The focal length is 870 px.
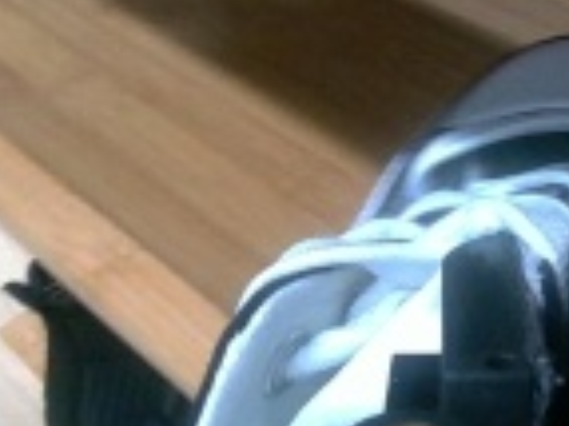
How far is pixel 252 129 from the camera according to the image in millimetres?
292

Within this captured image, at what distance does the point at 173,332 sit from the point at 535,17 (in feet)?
0.60

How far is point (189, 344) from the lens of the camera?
8.87 inches

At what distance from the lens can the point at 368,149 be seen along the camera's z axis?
0.28m

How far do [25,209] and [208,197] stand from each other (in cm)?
5.2

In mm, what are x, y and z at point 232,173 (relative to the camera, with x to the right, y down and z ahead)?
(-14, -12, 277)

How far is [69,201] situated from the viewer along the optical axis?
27.0 cm

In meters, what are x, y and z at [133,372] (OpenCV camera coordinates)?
(-0.056, 0.061, 0.343)

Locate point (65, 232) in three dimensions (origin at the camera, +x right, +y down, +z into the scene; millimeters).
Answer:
(-60, 6, 261)

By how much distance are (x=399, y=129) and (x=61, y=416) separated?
0.606 ft

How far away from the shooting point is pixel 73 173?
282 millimetres

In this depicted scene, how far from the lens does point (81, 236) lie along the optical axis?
0.26 m

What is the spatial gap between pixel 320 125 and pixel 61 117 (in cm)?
8.5

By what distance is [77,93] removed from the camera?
31.5 centimetres

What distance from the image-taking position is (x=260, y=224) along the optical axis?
25.9cm

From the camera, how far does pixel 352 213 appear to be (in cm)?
25.8

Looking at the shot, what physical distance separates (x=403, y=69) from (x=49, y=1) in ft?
0.47
